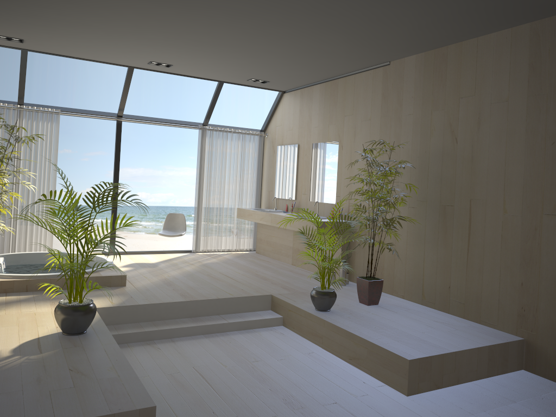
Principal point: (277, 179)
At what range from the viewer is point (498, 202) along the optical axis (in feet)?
14.5

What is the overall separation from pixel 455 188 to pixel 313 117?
112 inches

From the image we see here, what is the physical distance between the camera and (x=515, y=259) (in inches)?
167

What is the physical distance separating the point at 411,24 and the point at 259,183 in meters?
4.51

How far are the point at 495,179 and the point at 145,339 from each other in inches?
139

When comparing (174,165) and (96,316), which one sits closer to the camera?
(96,316)

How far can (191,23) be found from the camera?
15.6 feet

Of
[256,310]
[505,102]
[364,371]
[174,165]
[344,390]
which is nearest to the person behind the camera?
[344,390]

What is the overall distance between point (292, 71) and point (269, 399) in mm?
4410

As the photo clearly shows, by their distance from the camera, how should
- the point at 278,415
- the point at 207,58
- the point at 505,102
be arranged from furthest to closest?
1. the point at 207,58
2. the point at 505,102
3. the point at 278,415

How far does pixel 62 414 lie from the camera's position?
7.94 ft

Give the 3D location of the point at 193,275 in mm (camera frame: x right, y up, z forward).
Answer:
(-1075, -1213, 6081)

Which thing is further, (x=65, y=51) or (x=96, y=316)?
(x=65, y=51)

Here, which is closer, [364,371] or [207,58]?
[364,371]

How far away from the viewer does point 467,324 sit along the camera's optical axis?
14.7 ft

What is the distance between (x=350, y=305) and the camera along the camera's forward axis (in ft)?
16.3

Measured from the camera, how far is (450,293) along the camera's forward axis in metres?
4.84

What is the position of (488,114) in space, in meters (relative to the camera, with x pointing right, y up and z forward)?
(2.00, 0.62, 4.56)

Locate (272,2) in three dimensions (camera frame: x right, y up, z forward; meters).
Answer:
(-0.04, 1.51, 4.10)

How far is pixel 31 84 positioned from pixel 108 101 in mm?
2458

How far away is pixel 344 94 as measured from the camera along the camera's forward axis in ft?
21.5

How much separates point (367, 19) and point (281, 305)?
9.76 ft

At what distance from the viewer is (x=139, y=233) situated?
17478 millimetres
